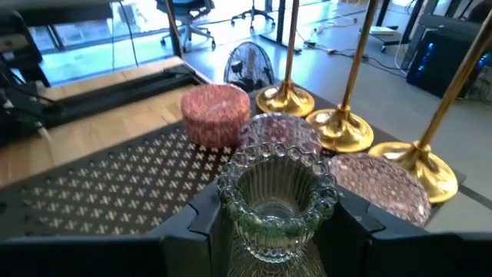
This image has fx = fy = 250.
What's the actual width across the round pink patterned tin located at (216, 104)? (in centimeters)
It measures about 5.6 cm.

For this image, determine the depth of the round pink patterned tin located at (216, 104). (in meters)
Roughly 0.212 m from the viewpoint.

